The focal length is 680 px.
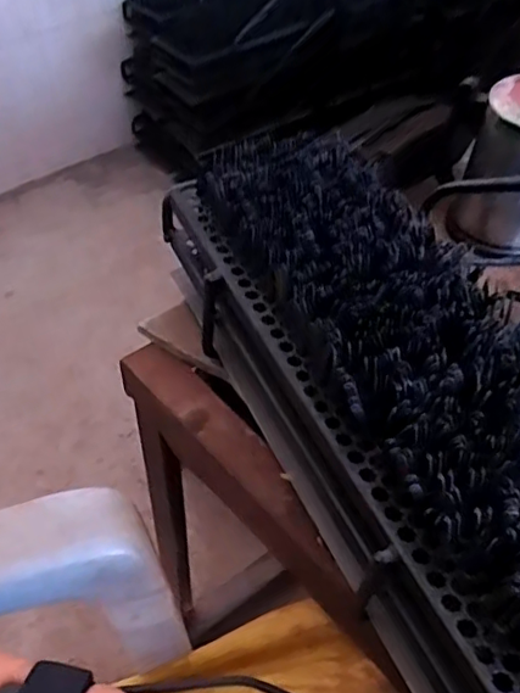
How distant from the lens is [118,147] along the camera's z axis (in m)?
1.601

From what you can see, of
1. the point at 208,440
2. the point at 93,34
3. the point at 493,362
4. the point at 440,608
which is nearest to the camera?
the point at 440,608

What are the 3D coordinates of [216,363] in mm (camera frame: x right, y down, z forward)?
(-33, 14, 491)

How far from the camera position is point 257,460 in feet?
1.489

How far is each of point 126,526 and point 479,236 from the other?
398 mm

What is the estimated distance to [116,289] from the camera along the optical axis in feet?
4.157

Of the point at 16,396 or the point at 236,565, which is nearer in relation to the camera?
the point at 236,565

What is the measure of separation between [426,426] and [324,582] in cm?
15.0

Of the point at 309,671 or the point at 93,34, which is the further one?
the point at 93,34

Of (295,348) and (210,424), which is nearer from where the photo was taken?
(295,348)

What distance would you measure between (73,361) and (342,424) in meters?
0.850

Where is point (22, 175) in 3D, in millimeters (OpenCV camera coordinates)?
(-535, -376, 1542)

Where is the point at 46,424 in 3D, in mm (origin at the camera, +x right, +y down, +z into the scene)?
(-351, 129, 1087)

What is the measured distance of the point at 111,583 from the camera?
1.095 ft

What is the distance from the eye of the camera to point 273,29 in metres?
1.320

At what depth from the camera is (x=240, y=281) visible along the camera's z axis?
423mm

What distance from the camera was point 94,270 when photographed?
4.374 feet

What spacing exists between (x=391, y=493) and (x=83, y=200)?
1.310 meters

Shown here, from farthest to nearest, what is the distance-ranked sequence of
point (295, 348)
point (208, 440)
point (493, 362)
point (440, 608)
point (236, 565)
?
point (236, 565) > point (208, 440) > point (295, 348) > point (493, 362) > point (440, 608)

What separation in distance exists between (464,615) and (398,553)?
1.44 inches

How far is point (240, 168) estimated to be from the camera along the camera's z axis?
1.510ft

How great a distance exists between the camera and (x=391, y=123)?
630 millimetres

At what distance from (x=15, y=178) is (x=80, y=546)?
1.386 m
